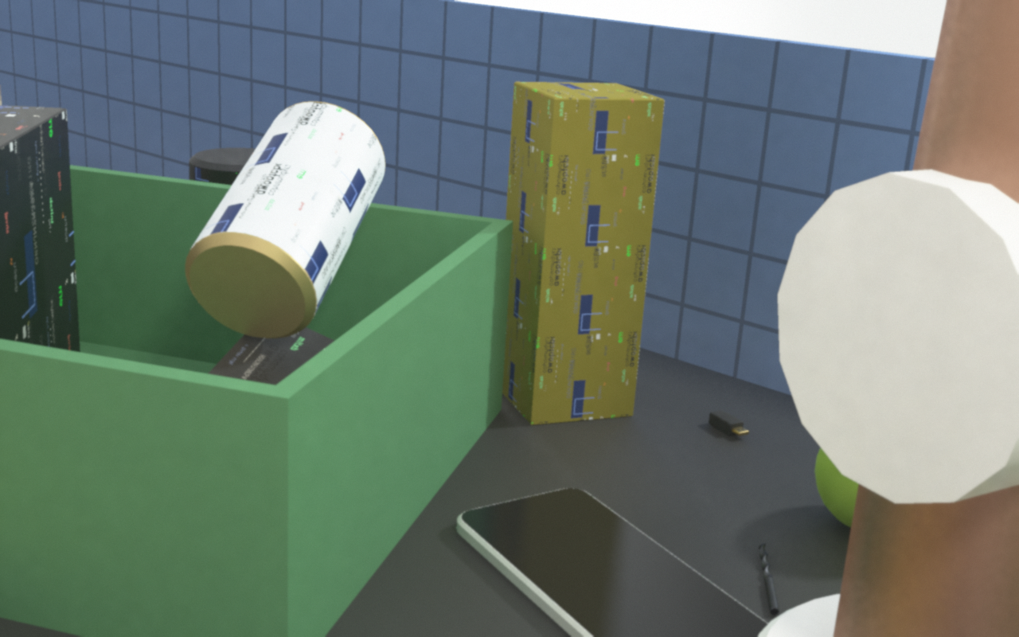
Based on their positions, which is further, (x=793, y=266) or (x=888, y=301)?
(x=793, y=266)

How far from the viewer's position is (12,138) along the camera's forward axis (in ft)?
1.96

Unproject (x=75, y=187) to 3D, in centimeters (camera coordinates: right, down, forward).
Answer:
(-27.9, -8.4, 76.8)

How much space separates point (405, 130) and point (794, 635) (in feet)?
2.68

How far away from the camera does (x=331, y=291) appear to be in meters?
0.74

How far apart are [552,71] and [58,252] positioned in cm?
50.5

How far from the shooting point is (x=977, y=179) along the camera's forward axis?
0.35 metres

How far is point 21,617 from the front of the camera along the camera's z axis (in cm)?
49.4

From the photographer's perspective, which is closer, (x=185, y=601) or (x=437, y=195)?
(x=185, y=601)

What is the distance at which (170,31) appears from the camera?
4.593ft

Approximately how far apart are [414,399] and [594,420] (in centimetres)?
19.2

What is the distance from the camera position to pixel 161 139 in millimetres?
1457

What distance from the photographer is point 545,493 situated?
2.027 ft

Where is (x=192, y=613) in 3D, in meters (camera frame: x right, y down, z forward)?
(-0.124, 0.116, 0.469)

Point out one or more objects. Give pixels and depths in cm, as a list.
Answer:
- box (579, 247): 69.3 cm

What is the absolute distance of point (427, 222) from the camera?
27.90 inches

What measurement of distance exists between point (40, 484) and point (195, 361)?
310mm

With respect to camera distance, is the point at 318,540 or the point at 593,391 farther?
the point at 593,391
